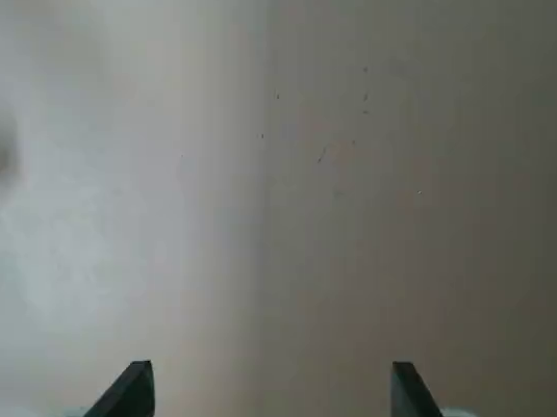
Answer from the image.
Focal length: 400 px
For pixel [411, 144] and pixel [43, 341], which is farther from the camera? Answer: pixel [43, 341]
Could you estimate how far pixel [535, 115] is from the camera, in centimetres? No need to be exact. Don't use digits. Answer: fifty-two centimetres
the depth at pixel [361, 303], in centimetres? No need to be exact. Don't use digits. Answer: fifty-eight centimetres
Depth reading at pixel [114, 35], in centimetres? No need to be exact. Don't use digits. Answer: fifty-six centimetres
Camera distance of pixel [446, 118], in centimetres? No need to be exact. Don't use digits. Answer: fifty-three centimetres
